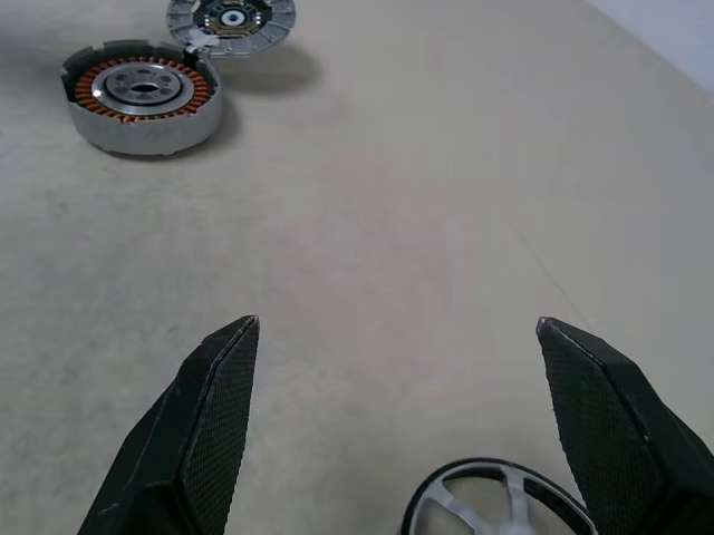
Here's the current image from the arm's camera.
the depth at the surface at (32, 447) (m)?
Roughly 0.151 m from the viewpoint.
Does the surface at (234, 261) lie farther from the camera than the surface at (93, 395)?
yep
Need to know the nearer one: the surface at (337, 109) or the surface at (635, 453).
Closer: the surface at (635, 453)
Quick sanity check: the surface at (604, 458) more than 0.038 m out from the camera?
yep
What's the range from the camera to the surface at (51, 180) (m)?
Maybe 0.231 m.
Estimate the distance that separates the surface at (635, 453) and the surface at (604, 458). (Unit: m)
0.010 m
